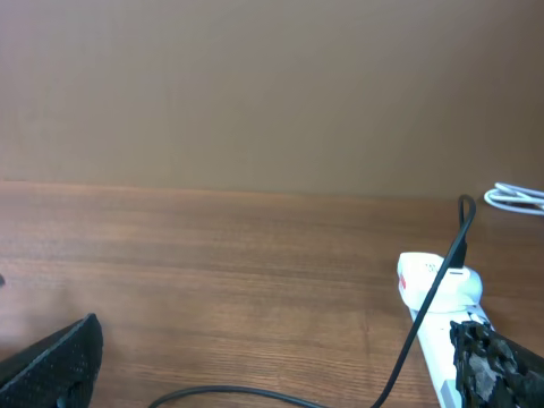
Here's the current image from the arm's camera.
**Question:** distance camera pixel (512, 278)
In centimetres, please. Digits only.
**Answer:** 43.2

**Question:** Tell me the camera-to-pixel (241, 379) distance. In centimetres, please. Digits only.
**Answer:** 30.4

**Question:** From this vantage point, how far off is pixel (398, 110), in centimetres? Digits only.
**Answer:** 57.7

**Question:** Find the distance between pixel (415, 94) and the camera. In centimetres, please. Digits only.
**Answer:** 56.4

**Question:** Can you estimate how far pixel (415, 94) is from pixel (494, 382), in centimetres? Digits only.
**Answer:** 55.7

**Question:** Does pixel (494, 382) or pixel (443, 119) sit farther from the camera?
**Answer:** pixel (443, 119)

